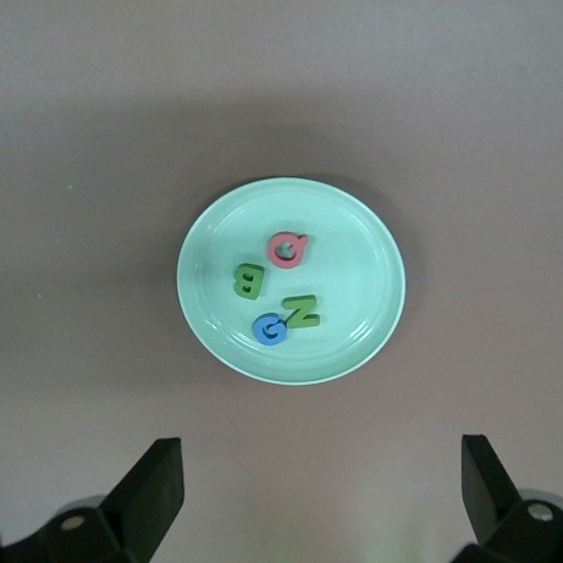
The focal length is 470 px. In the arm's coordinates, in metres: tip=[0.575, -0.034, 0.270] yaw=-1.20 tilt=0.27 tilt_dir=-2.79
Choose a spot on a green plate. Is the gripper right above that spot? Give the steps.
Green plate: pixel (291, 280)
Going straight down, the gripper lands at: (338, 225)
Error right in the image ≈ -0.045 m
Error up in the image ≈ -0.051 m
Image right, in the arm's axes = (cos(yaw), sin(yaw)) = (cos(-1.20), sin(-1.20)) = (0.362, -0.932)
Image up, in the arm's axes = (-sin(yaw), cos(yaw)) = (0.932, 0.362)
Move = error right · image right + error up · image up = -0.045 · (0.362, -0.932) + (-0.051) · (0.932, 0.362) = (-0.064, 0.023) m
New position = tip + move = (0.575, -0.034) + (-0.064, 0.023) = (0.511, -0.011) m
Distance to move = √((-0.064)² + 0.023²) = 0.068 m
Lined up (within 0.02 m)? 0.068 ≥ 0.02, so no
